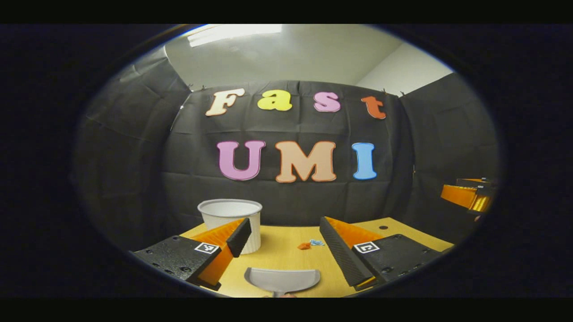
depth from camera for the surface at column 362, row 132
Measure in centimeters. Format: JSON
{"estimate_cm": 71.7}
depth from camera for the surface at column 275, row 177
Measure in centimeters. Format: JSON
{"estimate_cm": 69.7}
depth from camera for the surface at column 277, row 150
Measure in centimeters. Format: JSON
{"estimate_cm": 70.4}
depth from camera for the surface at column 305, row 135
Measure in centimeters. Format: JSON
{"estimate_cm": 71.7}
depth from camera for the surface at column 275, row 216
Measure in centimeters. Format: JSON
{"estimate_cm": 69.1}
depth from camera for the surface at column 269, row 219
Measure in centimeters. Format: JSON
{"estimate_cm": 69.1}
